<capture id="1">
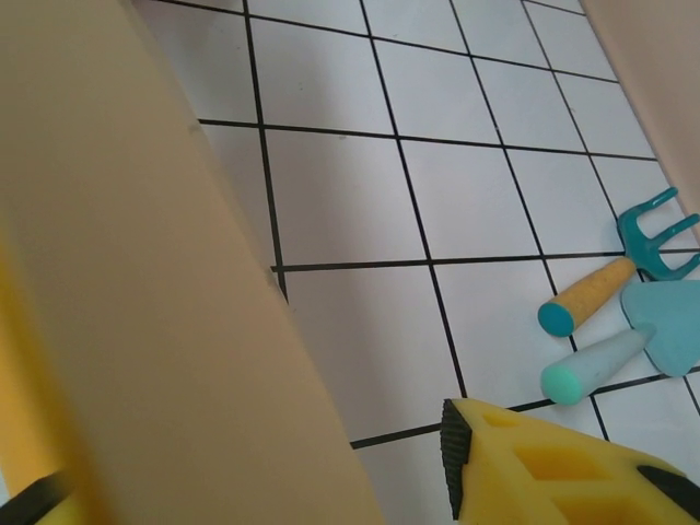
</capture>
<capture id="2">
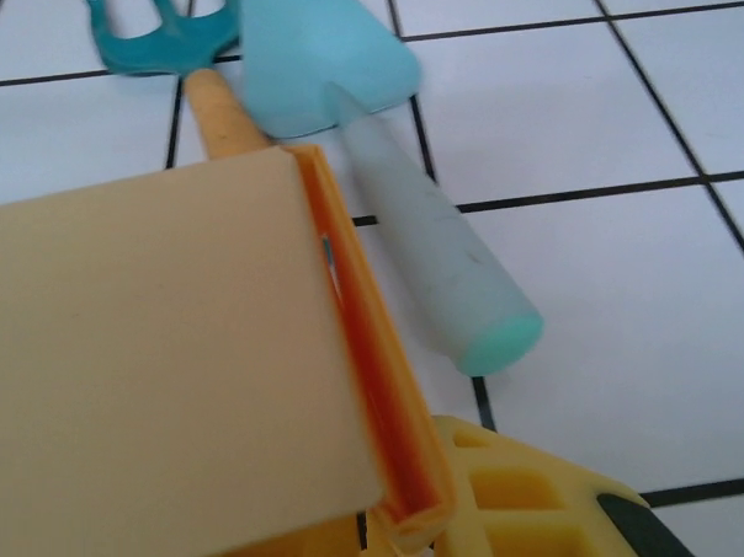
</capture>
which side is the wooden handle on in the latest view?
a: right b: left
b
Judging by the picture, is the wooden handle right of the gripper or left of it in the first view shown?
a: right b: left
a
